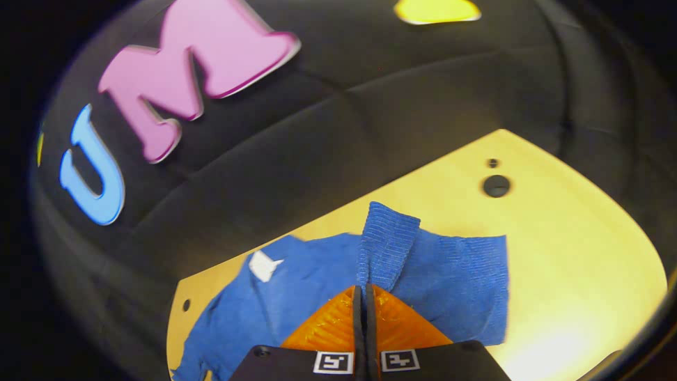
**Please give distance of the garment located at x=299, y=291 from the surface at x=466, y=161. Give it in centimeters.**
42

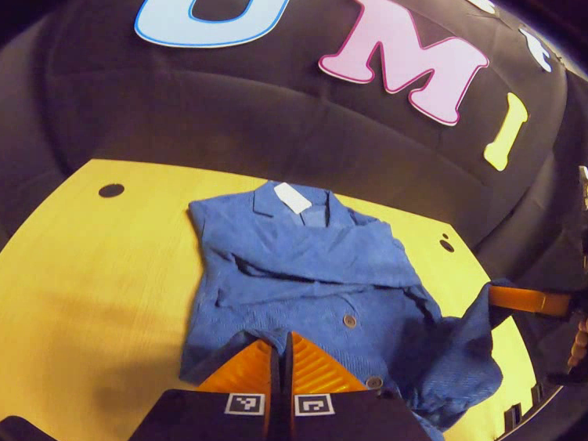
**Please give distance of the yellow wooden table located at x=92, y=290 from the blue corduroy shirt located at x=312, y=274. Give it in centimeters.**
31

